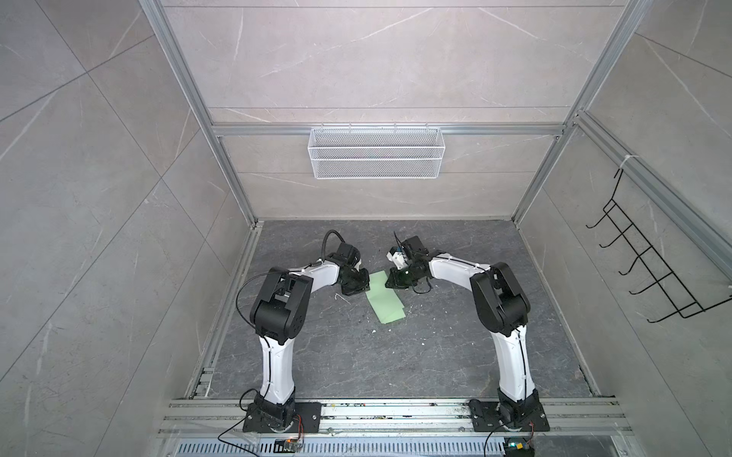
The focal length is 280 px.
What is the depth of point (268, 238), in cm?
116.9
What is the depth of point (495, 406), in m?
0.77
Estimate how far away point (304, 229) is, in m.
1.20
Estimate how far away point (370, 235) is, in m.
1.18
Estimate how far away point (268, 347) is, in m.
0.57
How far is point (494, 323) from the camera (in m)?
0.57
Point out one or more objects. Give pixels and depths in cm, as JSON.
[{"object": "aluminium frame rail front", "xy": [195, 417], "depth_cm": 76.0}]
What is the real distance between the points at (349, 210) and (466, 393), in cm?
81.6
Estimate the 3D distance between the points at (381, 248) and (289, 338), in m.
0.64
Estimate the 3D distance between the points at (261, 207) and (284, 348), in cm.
81.7
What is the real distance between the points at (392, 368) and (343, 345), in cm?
16.9
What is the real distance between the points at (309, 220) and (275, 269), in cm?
67.7
